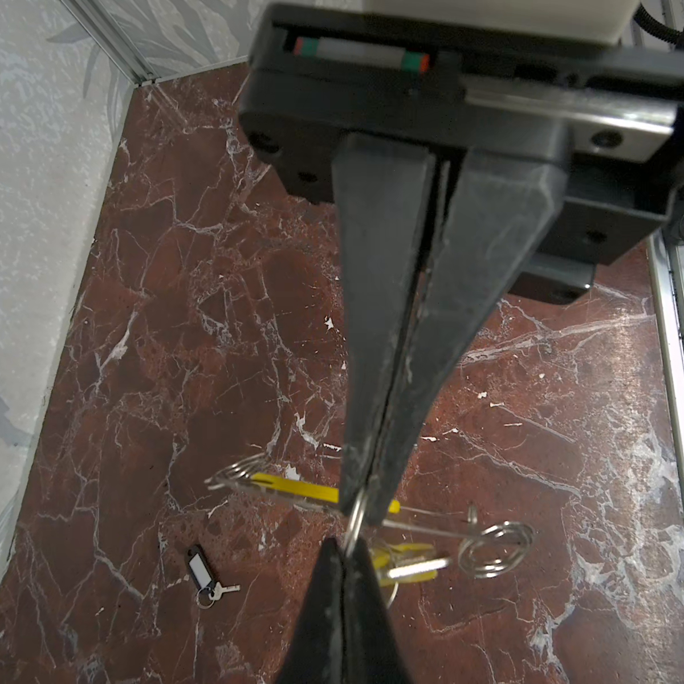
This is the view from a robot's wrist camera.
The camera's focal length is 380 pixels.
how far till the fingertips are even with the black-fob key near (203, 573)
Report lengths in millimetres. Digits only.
192
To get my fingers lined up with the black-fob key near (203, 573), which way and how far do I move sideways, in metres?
0.143 left
